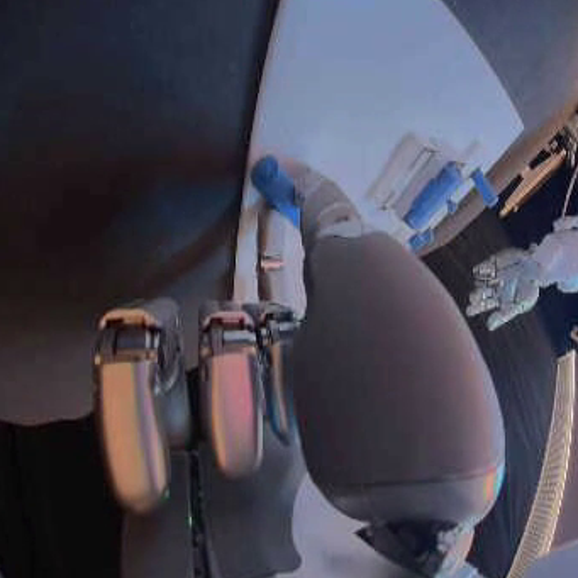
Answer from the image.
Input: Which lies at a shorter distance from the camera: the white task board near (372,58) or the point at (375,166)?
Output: white task board near (372,58)
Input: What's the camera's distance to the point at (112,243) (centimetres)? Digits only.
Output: 9.7
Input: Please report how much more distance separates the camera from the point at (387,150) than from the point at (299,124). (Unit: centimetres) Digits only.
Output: 3.9
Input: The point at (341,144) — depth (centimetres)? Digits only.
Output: 11.8
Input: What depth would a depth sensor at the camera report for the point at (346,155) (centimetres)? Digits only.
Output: 12.6
